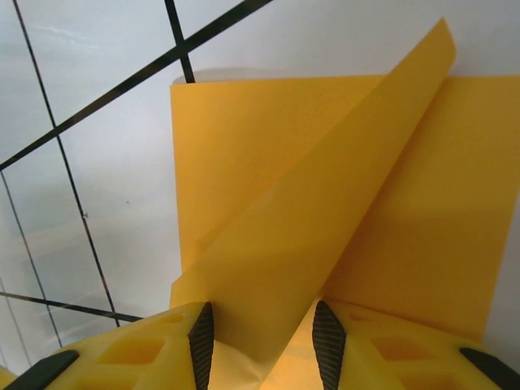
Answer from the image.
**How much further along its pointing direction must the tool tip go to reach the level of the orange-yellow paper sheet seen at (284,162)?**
Approximately 0.6 inches.

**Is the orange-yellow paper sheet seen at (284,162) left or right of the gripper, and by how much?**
Approximately 0.2 inches to the right.

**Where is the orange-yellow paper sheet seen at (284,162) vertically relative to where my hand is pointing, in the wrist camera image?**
1.7 inches up.

